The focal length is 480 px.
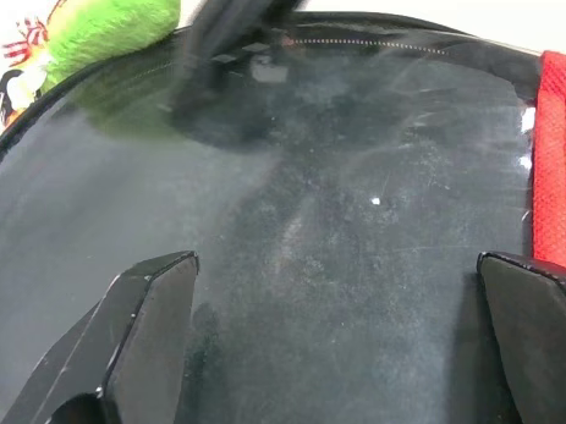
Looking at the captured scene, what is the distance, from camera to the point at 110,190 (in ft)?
0.49

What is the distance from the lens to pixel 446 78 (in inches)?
6.28

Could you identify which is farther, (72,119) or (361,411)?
(72,119)

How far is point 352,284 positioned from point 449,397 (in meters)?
0.03

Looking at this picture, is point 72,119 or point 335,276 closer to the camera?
point 335,276

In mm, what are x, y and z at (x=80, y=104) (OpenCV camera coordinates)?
(-74, -39, 178)

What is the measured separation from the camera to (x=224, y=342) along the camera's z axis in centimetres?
10.8

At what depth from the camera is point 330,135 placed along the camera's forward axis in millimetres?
157

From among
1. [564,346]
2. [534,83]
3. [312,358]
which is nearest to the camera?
[564,346]

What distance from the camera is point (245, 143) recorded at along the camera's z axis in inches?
6.20

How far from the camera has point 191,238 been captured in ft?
0.43

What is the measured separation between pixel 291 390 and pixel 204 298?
0.03m

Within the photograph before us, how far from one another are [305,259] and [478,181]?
0.05m

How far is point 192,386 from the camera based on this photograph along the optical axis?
10.2cm

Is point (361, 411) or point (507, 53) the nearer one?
point (361, 411)

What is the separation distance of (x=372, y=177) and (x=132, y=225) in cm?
7.0

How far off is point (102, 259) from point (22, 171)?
5.3 cm

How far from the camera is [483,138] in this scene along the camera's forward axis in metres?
0.14

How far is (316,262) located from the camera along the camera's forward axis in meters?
0.12

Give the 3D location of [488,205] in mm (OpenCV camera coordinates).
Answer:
(52, -2, 121)

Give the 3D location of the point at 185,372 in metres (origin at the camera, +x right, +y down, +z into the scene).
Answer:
(-0.021, 0.035, 0.104)

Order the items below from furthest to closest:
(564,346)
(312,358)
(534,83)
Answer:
(534,83) > (312,358) > (564,346)

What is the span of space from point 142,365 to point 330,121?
112mm
